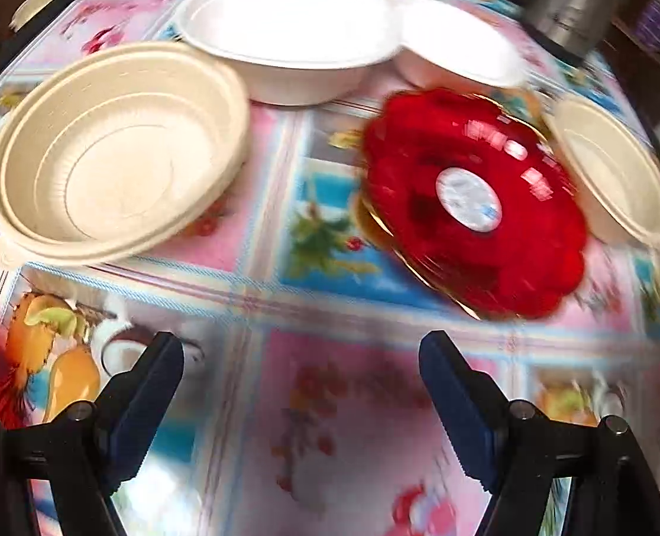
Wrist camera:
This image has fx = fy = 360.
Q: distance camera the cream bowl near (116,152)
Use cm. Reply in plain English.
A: Somewhere near 19.7 cm.
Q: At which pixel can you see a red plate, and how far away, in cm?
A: (472,200), 22.7 cm
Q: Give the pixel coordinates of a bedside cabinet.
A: I can't find the bedside cabinet in this picture.
